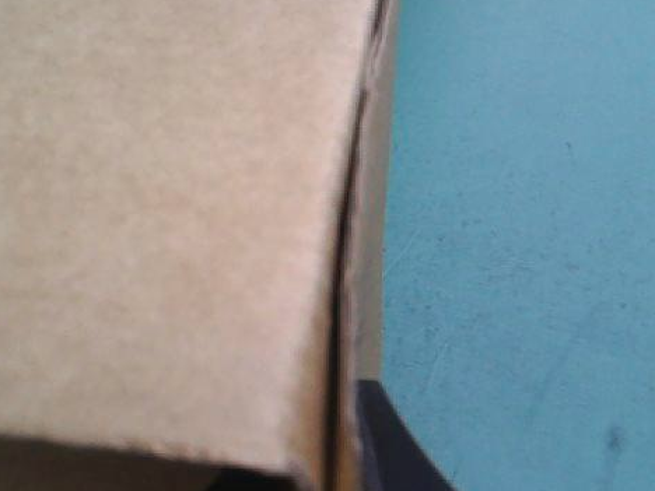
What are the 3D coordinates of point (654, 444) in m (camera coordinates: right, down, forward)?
(0.124, 0.076, 0.267)

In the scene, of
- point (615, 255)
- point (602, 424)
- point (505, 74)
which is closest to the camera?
point (602, 424)

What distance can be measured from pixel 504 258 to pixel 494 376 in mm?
57

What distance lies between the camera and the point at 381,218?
1.073ft

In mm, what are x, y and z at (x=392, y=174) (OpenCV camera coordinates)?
(32, -35, 341)

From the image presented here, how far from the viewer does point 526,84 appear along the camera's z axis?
368 mm

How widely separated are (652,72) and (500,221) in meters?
0.13

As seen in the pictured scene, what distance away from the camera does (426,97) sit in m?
0.37

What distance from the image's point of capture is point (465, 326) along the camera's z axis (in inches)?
11.66

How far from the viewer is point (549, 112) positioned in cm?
35.7

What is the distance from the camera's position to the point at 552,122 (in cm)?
35.3

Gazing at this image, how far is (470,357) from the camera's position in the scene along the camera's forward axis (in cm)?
28.9

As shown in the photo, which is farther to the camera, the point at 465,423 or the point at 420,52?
the point at 420,52

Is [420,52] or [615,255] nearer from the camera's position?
[615,255]

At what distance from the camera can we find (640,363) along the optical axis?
28.4 centimetres

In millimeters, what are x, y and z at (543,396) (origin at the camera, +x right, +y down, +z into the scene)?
(87, 61, 279)

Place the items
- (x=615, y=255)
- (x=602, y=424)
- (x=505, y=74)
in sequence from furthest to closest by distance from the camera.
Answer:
(x=505, y=74) → (x=615, y=255) → (x=602, y=424)

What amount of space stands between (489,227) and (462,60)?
0.357ft

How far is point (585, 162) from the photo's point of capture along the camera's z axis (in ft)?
1.11

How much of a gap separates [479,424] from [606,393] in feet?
0.17

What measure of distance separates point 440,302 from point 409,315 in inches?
0.59

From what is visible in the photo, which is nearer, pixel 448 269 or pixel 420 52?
pixel 448 269

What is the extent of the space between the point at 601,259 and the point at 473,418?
0.315ft
